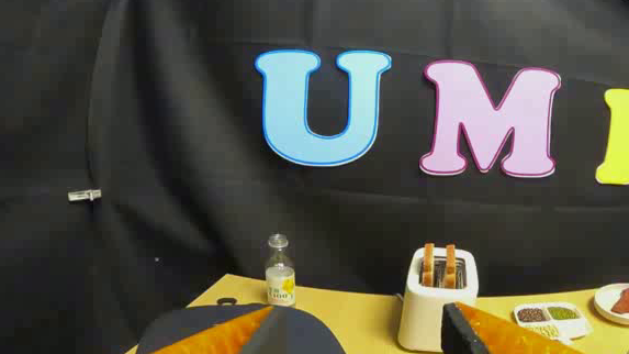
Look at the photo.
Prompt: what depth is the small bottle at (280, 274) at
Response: Approx. 69.5 cm

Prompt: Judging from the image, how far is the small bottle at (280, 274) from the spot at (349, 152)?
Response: Approx. 35.3 cm

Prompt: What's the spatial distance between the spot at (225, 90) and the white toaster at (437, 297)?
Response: Approx. 72.6 cm

